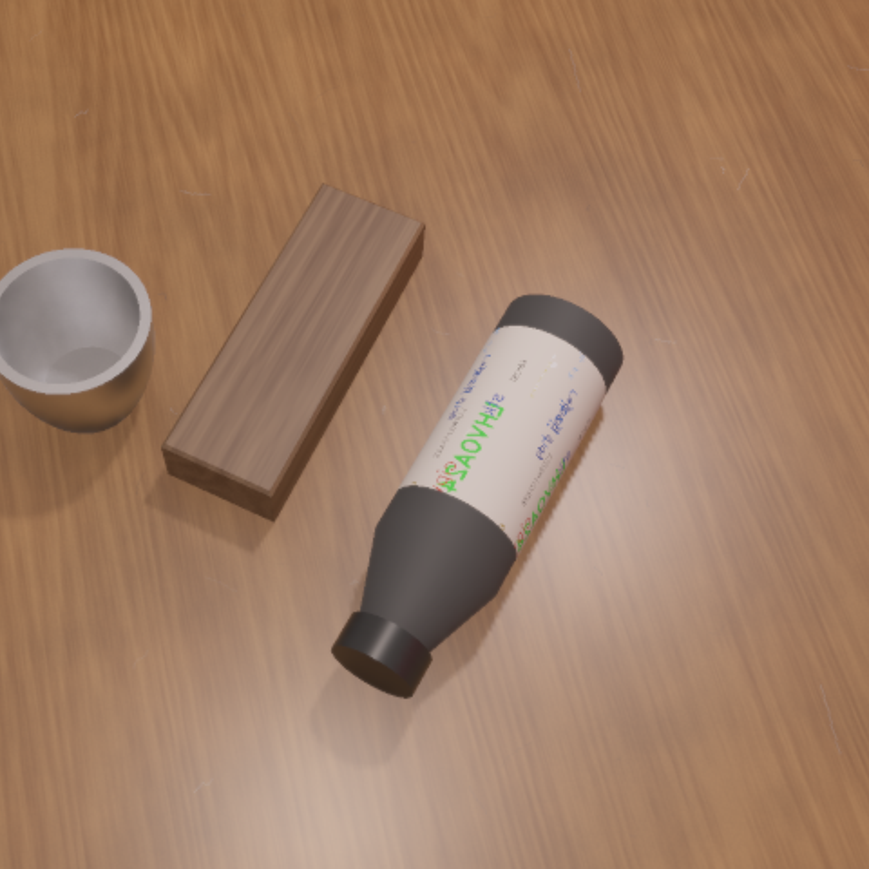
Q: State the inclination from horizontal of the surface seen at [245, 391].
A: 0°
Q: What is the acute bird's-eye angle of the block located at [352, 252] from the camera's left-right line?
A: 66°
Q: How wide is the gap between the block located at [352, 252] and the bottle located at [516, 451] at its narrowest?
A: 37 millimetres
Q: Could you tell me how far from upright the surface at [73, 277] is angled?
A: 4°
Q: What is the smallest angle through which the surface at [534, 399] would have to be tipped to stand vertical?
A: 78°
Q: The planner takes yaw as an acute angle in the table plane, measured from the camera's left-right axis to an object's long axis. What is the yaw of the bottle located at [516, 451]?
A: 62°
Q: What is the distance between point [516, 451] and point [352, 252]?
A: 108 millimetres
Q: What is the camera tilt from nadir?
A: 27°
